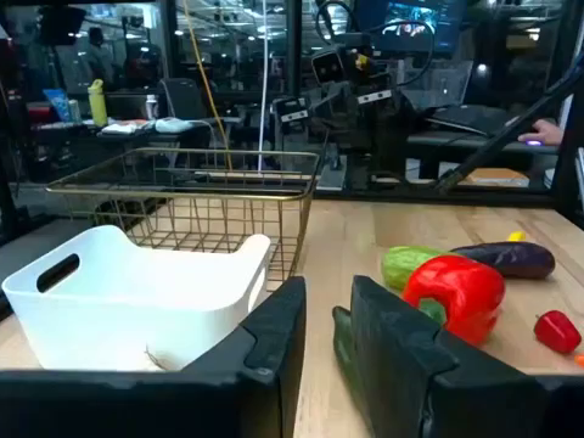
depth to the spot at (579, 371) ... 323 mm.
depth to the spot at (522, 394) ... 38 mm.
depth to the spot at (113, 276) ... 426 mm.
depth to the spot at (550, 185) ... 728 mm.
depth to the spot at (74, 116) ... 2238 mm.
